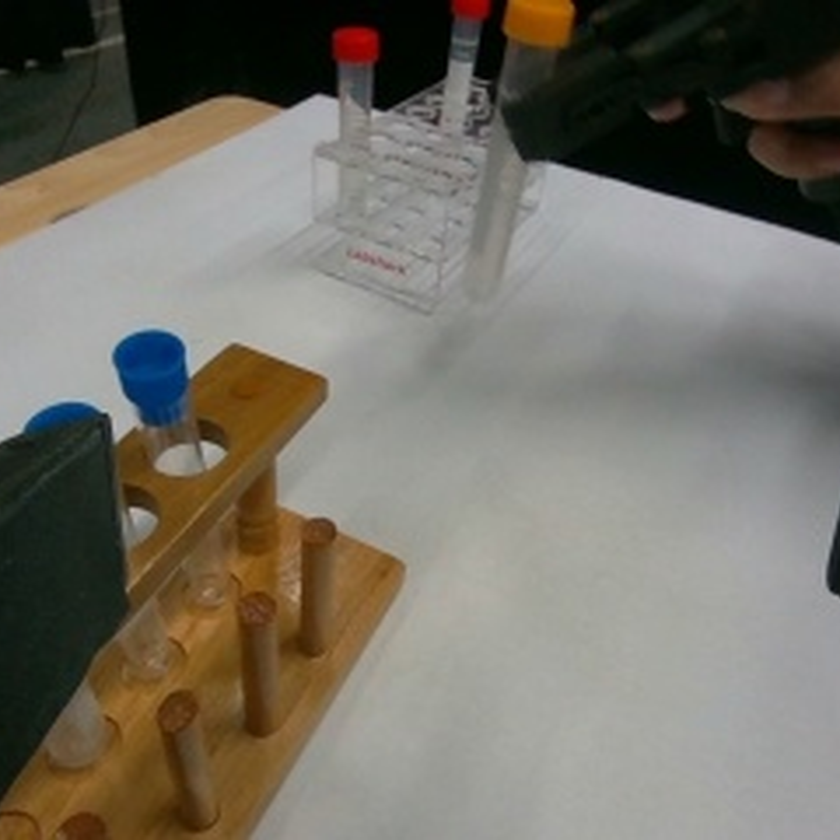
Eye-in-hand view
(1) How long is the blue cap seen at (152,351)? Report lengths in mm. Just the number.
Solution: 20
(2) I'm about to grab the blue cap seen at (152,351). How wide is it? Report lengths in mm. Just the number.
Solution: 14
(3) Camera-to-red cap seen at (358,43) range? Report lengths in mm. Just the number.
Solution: 359
